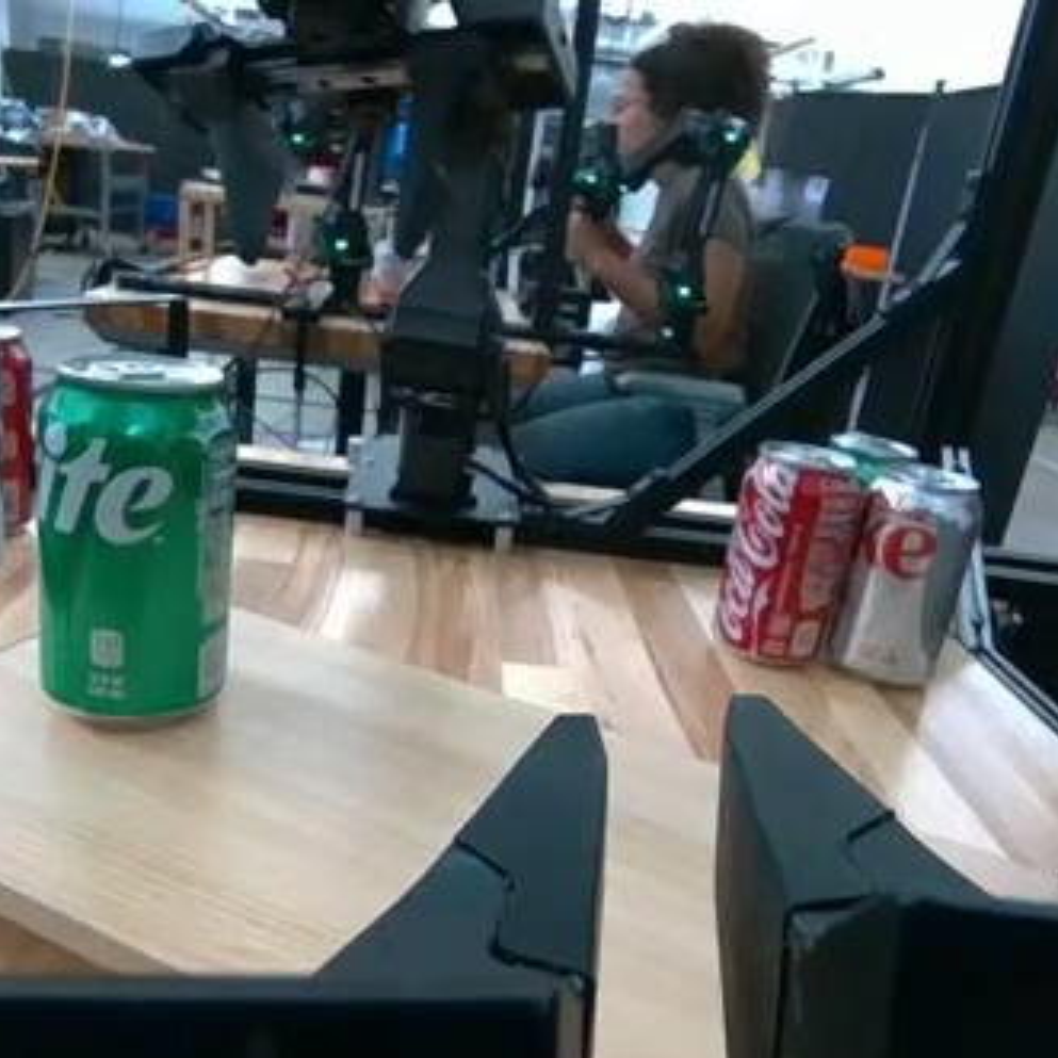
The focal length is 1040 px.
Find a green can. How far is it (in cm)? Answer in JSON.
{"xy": [135, 436], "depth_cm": 33.3}
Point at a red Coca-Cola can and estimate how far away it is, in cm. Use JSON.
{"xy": [803, 497], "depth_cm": 58.5}
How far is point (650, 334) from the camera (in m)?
1.953
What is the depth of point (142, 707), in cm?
37.5
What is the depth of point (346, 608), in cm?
62.1
